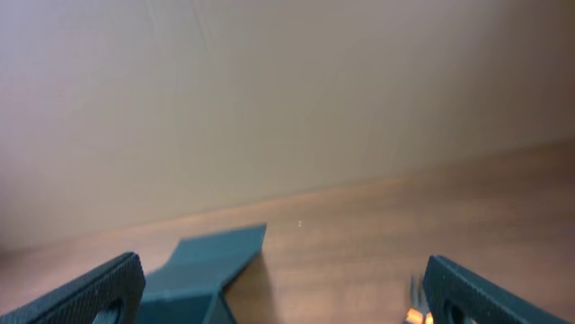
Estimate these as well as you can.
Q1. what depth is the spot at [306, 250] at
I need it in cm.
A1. 49.7

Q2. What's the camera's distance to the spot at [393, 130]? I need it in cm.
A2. 59.2

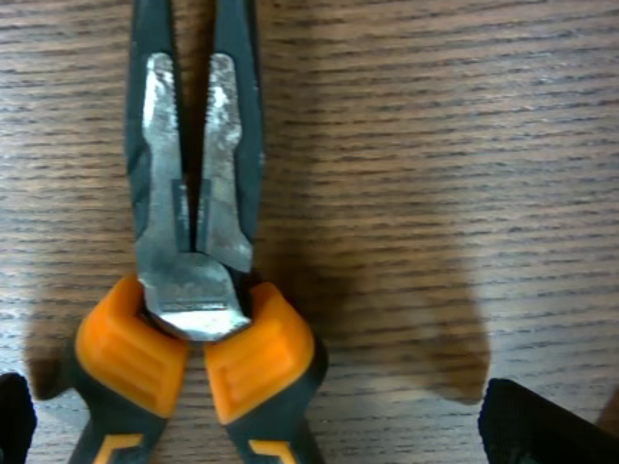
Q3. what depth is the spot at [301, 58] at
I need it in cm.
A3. 7.5

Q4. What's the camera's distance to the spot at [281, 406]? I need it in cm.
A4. 7.7

